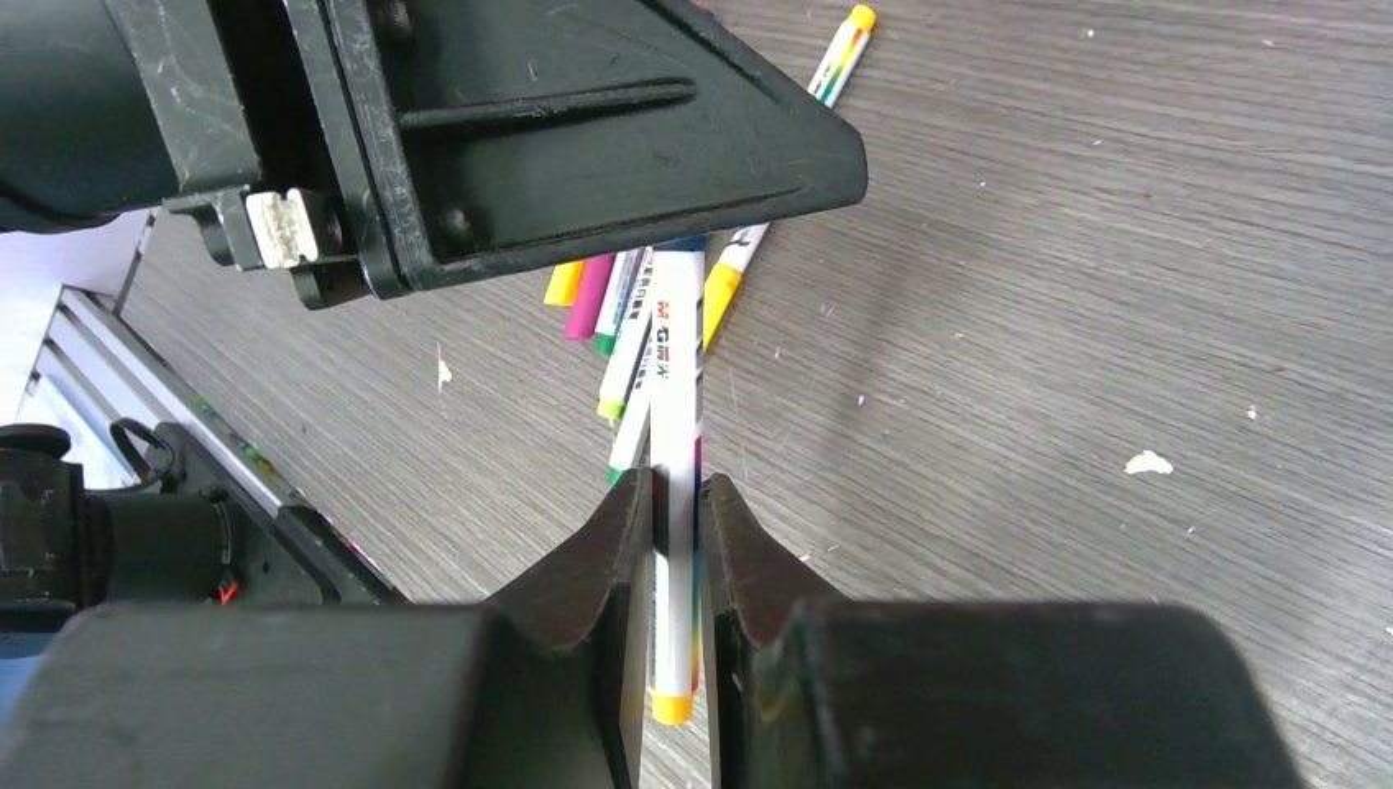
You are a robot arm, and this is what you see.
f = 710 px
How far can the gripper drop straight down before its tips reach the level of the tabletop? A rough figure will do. Roughly 10 centimeters.
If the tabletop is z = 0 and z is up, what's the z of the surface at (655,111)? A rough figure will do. Roughly 14 centimeters.
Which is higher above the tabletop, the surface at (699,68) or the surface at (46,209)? The surface at (46,209).
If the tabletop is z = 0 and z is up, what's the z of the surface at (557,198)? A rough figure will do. Roughly 14 centimeters.
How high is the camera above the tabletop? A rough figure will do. Roughly 23 centimeters.
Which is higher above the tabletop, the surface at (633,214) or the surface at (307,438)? The surface at (633,214).
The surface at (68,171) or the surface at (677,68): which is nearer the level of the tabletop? The surface at (677,68).
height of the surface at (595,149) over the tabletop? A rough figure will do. Roughly 14 centimeters.
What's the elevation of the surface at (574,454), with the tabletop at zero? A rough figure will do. Roughly 0 centimeters.
